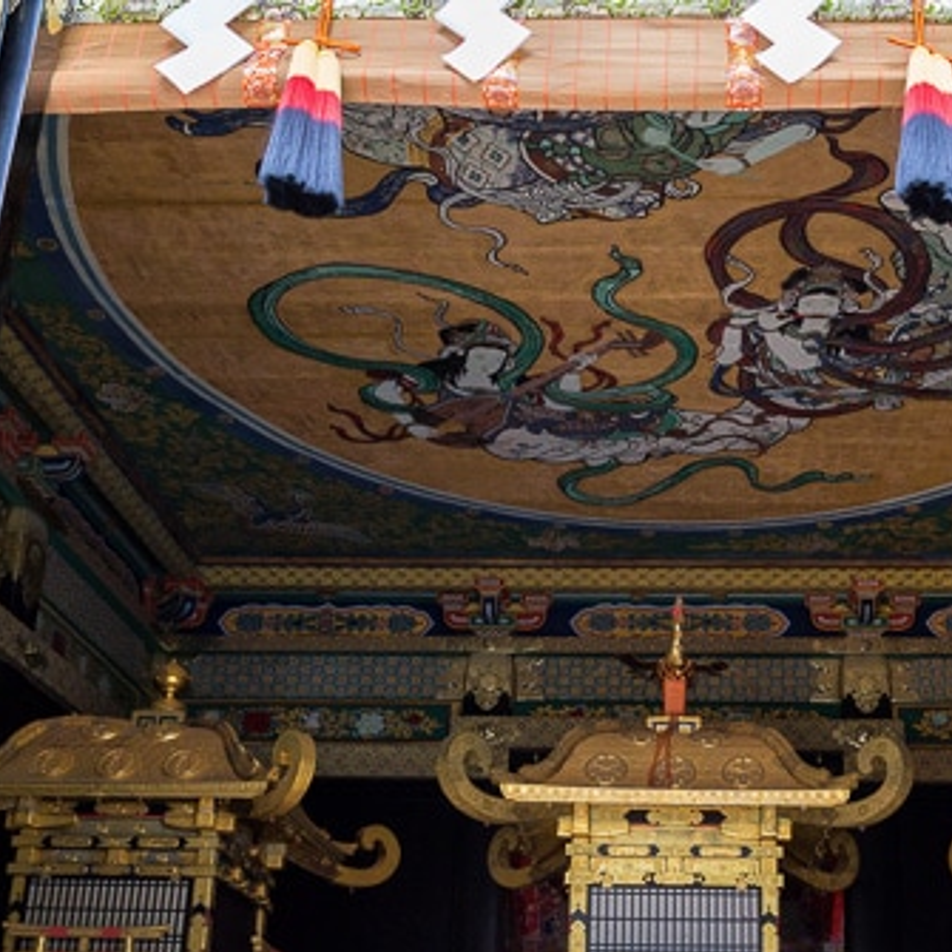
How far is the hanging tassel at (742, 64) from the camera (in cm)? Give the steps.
Opposite edges: (743, 19), (743, 111)
Actual span ≈ 23.6 cm
Span in pixels = 111 − 19 = 92 px
Focal length ≈ 1500 px
Distance = focal length × actual span / span in pixels = 1500 × 23.6 / 92 = 384.8 cm
